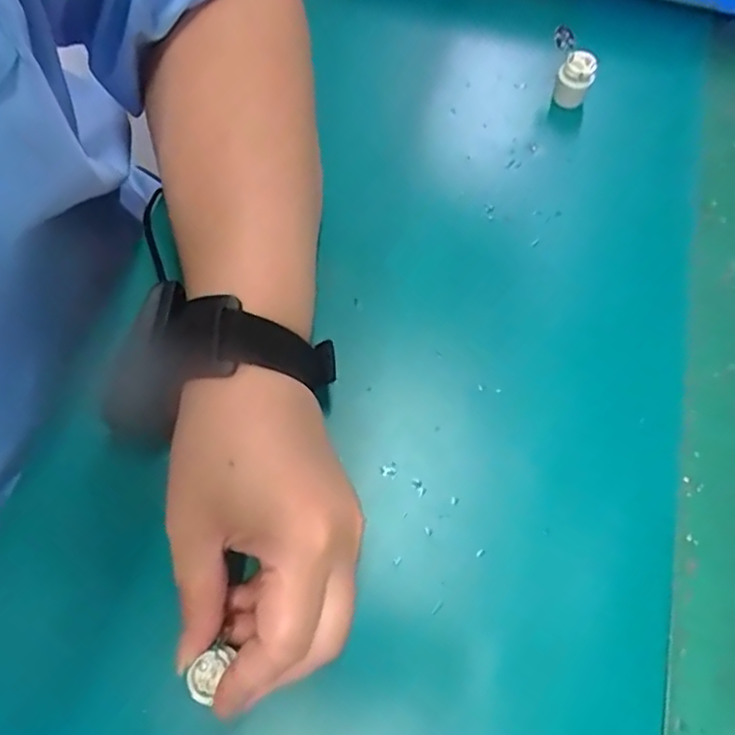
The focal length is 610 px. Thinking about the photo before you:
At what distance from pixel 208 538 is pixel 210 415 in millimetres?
47

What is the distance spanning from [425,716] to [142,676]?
0.163 m

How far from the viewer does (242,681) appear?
0.730 feet

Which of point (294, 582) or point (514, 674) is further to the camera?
point (514, 674)

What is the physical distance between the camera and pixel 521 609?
368 mm

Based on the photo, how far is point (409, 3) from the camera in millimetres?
432

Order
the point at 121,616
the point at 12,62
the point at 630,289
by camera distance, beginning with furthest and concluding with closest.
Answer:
1. the point at 630,289
2. the point at 121,616
3. the point at 12,62

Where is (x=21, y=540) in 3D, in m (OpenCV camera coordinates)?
(-0.156, 0.078, 0.275)

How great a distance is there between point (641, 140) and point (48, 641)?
1.707ft

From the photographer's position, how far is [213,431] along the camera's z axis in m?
0.235

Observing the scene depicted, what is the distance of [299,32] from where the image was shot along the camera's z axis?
32.2cm

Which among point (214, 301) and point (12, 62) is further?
point (214, 301)

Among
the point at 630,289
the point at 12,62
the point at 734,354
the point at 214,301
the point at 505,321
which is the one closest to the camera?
the point at 12,62

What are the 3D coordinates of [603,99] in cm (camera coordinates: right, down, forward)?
(19.2, -21.9, 49.7)

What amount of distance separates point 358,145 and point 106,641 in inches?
15.82

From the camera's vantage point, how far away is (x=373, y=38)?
46.3cm

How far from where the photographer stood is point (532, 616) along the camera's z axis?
355 mm

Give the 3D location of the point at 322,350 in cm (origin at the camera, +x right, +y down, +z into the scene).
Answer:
(-2.1, -0.8, 28.4)

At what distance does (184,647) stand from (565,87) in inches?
14.62

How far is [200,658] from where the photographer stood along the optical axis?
0.240 metres

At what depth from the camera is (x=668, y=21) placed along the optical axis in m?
0.426

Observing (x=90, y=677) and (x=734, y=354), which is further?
(x=734, y=354)

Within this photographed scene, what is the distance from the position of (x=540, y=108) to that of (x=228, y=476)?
0.310m
